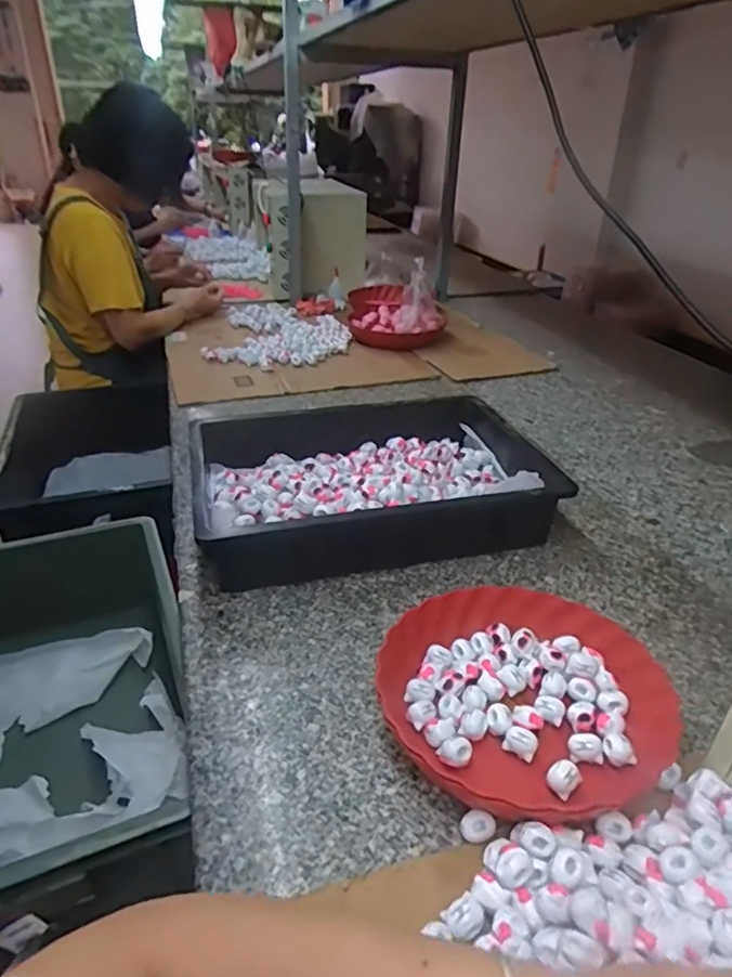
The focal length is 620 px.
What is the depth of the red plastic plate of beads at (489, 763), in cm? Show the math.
Opposite edges: (377, 700), (679, 700)
Actual size: about 27.0 cm
Size in the image = 679 - 377 = 302 px
Distance = focal length * actual size / size in the image = 620 * 27.0 / 302 = 55.4 cm
